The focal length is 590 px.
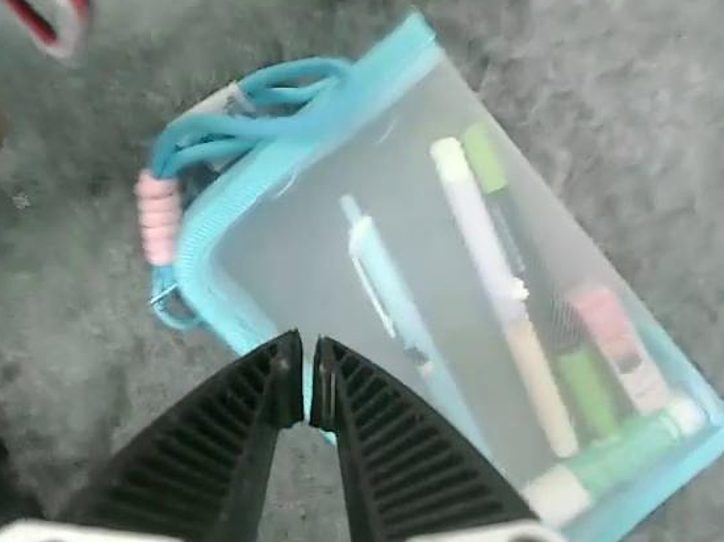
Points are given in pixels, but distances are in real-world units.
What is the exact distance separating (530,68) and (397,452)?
0.622 feet

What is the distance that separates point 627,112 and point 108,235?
0.213 metres

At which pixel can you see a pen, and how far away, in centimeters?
[383,289], 22.3 centimeters

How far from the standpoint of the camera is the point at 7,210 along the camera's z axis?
0.213m

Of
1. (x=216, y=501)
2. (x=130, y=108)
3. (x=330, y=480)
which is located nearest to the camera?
(x=216, y=501)

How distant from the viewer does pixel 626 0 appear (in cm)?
24.1

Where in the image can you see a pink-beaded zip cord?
(155, 211)

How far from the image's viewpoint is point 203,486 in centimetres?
8.6

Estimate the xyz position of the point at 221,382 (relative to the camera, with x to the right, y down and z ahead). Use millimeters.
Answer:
(-26, 21, 109)

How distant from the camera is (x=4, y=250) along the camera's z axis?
215mm

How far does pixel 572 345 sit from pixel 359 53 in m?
0.144

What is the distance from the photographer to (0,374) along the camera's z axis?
22.0cm

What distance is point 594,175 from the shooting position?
0.249 m

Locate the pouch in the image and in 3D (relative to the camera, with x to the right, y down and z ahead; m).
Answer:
(314,226), at (-0.018, -0.017, 0.225)

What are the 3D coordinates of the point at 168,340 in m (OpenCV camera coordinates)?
(-0.075, 0.027, 0.229)

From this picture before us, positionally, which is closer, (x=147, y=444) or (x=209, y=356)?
(x=147, y=444)

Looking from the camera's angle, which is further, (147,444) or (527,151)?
(527,151)

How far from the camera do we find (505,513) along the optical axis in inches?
3.29

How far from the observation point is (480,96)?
0.774 feet

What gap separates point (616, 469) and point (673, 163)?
0.432 feet
